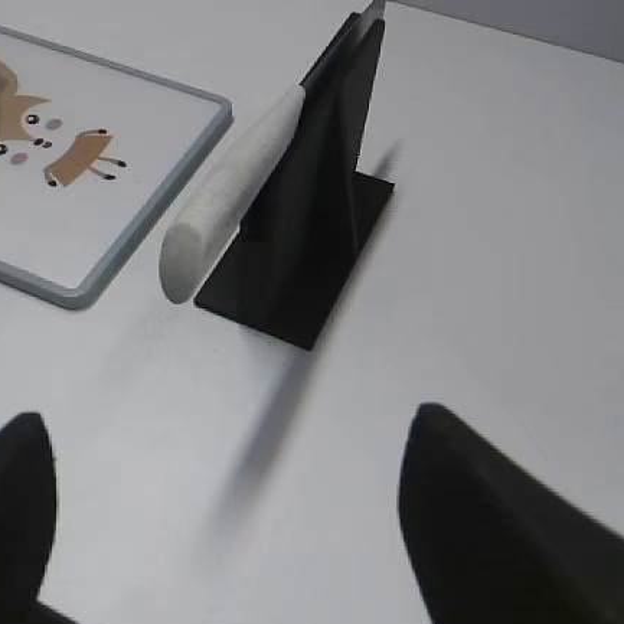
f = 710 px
**Question:** Figure out the distance from the fingertips to the board at <94, 143>. Report lengths in millimeters. Answer in a sentence.
**Answer:** The board at <94, 143> lies roughly 420 millimeters from the fingertips.

**Question:** Figure out the distance from the fingertips to the black stand at <280, 280>. Report lengths in millimeters. Answer in a sentence.
**Answer:** The black stand at <280, 280> lies roughly 287 millimeters from the fingertips.

